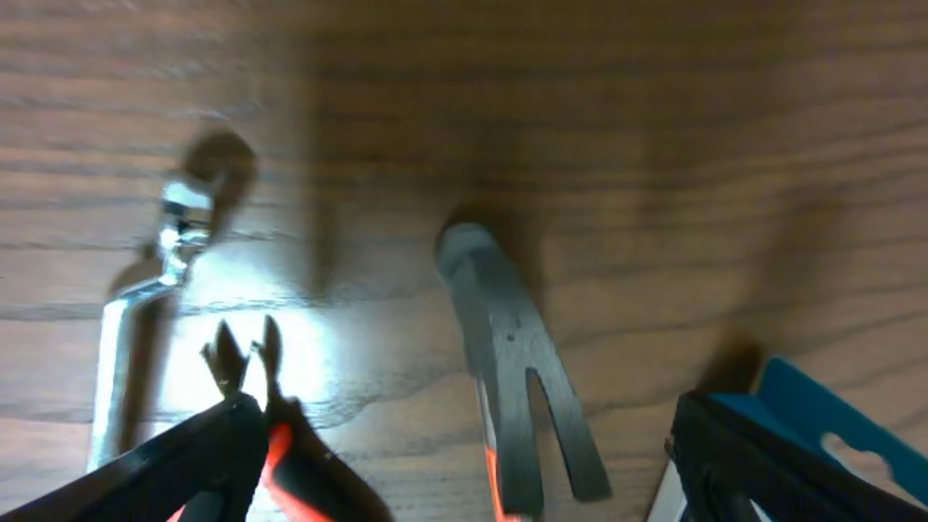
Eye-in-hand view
Query: In the photo, does the wrench at (152, 283) sit to the right or to the left of the fingertips?
Result: left
Query: Horizontally in the frame, is the hand to the right or left of the pliers at (271, 350)?
Result: right
